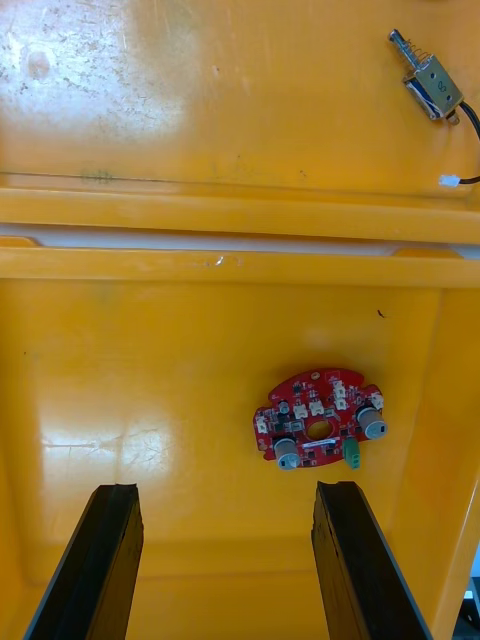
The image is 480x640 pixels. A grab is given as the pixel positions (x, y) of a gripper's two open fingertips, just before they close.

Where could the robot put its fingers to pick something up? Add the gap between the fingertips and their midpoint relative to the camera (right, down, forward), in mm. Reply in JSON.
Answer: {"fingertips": [[256, 470], [373, 446]], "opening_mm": 89, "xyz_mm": [63, 109, 289]}

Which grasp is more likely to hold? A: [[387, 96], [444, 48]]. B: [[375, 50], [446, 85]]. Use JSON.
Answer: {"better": "A", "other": "finger_hits_object"}

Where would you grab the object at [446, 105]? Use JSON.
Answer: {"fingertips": [[390, 99], [441, 49]]}

